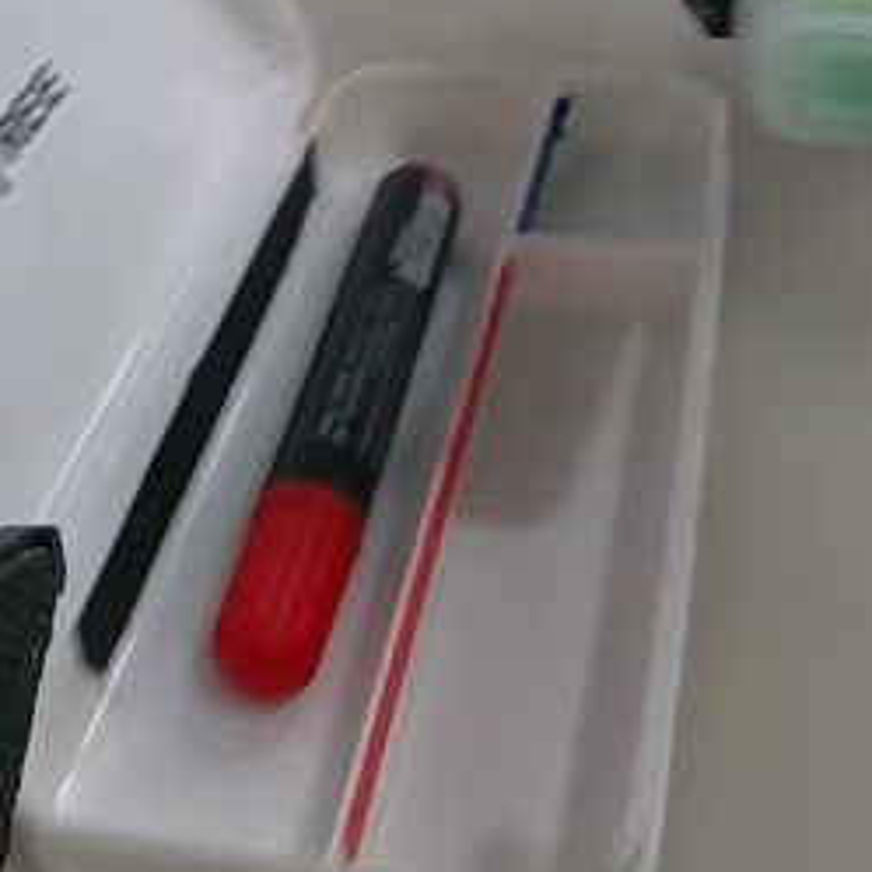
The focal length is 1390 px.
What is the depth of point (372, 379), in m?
0.24
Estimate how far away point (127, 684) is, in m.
0.21
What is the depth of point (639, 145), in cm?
30.0
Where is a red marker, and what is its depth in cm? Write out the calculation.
Position in the image: (309, 523)
Edge pixels: (292, 416), (388, 448)
Span in pixels = √((388 − 292)² + (448 − 416)²) = 101 px
True span ≈ 1.7 cm
Distance = focal length × true span ÷ span in pixels = 1390 × 1.7 ÷ 101 = 23.4 cm
